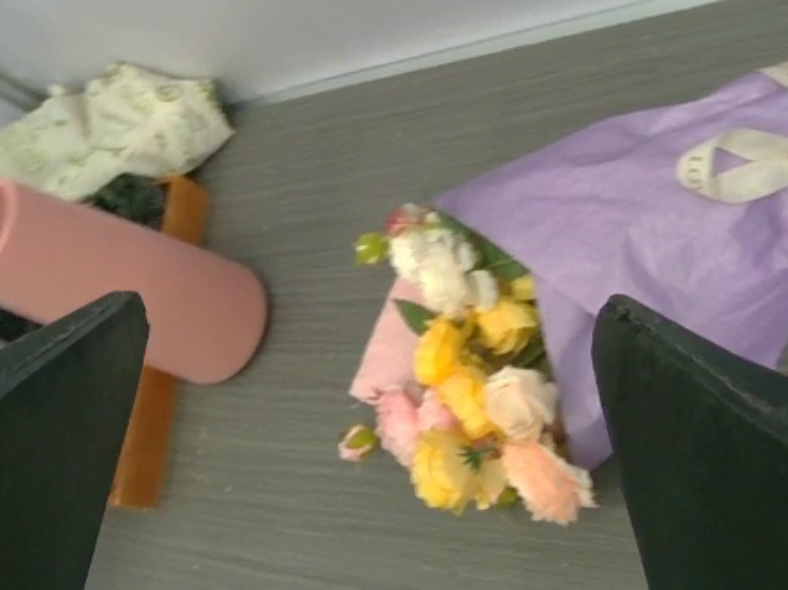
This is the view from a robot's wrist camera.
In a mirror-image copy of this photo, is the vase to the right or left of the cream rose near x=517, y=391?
right
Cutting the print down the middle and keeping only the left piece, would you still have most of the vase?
yes
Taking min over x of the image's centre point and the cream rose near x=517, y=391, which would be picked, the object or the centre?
the centre
